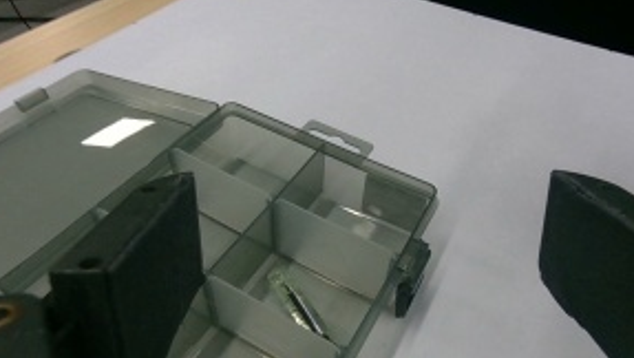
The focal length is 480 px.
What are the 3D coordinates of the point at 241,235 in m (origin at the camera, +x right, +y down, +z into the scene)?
(-0.032, 0.024, 0.209)

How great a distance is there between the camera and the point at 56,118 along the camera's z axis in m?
0.316

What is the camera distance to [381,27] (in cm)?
42.7

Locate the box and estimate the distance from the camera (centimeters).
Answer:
(308, 233), 22.5 centimeters

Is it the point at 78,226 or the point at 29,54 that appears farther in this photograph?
the point at 29,54

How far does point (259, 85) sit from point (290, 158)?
106 mm

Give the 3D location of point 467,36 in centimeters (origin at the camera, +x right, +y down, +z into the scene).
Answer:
(13.5, -12.8, 42.2)

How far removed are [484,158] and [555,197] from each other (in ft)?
0.771

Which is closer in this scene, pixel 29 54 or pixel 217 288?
pixel 217 288

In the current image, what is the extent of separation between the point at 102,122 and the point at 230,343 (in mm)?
178

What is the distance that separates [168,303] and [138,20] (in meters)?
0.401

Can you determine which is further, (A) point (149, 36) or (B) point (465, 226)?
(A) point (149, 36)

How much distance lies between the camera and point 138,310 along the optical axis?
6.4 centimetres

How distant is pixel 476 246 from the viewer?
0.258 meters

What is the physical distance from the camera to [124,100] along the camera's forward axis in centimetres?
32.3

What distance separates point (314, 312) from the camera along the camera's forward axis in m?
0.224

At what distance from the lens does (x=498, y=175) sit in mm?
297

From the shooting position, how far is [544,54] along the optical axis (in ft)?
1.321
